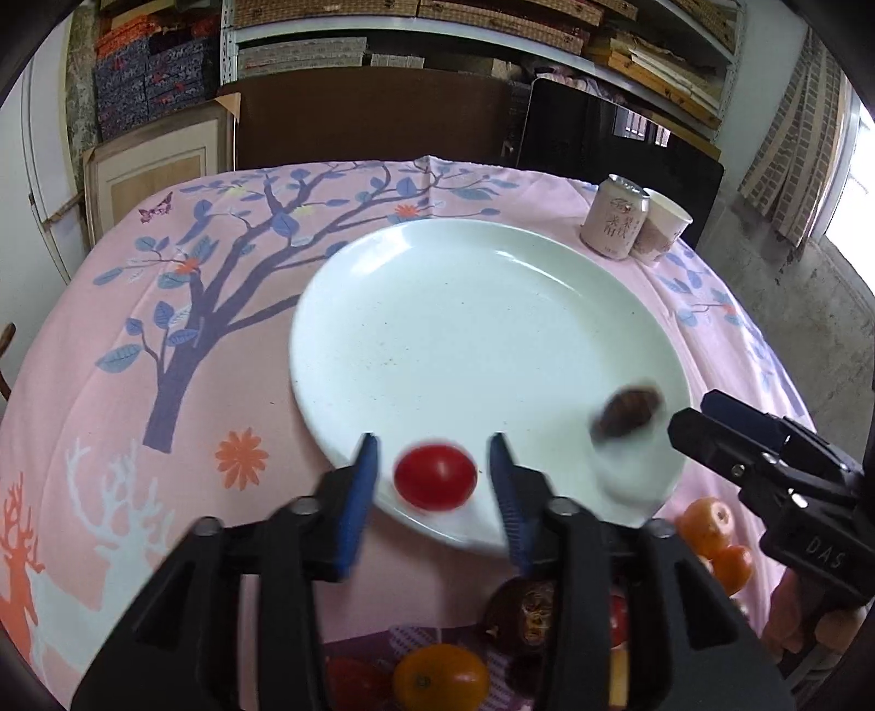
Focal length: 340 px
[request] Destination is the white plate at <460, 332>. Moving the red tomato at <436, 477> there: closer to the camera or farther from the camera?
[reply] Farther
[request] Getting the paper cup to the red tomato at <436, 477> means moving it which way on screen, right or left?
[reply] Left
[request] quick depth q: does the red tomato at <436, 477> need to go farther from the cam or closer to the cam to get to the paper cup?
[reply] Farther
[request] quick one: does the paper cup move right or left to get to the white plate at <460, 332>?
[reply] Left
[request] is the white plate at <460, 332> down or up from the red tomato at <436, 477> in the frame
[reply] Up
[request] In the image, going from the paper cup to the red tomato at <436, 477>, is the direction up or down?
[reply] Down
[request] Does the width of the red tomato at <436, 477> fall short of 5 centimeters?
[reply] Yes
